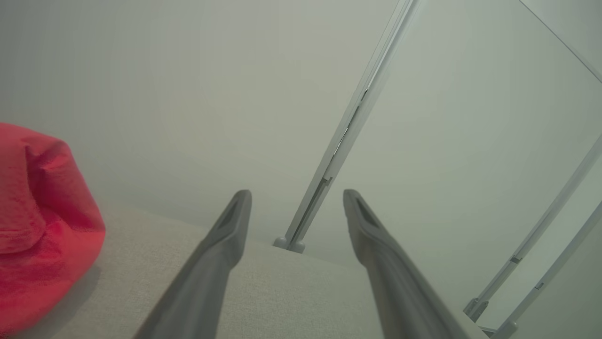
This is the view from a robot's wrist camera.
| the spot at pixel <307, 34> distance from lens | 61.6 cm |
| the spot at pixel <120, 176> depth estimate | 64.8 cm |
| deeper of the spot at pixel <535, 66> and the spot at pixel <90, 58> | The spot at pixel <535, 66> |
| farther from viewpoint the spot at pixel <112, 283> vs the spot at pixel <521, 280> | The spot at pixel <521, 280> |
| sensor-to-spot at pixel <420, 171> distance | 80.1 cm |
